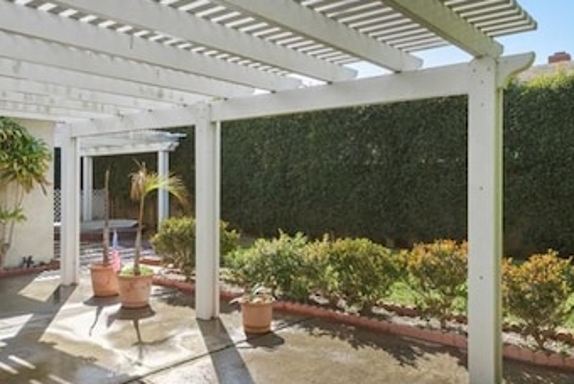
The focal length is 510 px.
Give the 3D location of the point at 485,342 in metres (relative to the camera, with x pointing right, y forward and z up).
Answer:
(1.97, 5.09, -1.49)

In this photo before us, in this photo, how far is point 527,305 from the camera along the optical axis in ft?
19.4

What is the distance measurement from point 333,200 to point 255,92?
7.24 metres

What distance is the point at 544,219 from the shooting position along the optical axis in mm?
11411

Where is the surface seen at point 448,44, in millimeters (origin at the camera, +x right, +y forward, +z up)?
(1580, 4963, 1446)

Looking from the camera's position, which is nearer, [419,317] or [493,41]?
[493,41]

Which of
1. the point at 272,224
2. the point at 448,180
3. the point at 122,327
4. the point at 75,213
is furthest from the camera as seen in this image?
the point at 272,224

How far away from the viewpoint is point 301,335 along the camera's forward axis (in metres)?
6.92

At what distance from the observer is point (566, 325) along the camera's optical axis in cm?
684

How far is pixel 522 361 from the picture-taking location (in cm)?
592

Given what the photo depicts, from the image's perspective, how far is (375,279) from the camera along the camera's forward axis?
24.9 feet

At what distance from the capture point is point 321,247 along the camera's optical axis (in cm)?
811

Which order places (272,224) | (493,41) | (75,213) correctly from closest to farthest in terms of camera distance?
(493,41) < (75,213) < (272,224)

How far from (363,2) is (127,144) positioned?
12360 millimetres

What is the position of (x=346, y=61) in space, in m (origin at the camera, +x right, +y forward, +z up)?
(0.72, 6.11, 1.58)

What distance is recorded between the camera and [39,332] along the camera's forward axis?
6.97m

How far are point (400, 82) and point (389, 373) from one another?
126 inches

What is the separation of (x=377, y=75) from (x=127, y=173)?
16.0 metres

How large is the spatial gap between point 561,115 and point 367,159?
4604 mm

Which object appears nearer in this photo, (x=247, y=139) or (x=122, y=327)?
(x=122, y=327)

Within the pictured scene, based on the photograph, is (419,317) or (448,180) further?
(448,180)

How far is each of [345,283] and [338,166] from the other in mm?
6478

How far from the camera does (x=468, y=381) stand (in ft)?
17.2
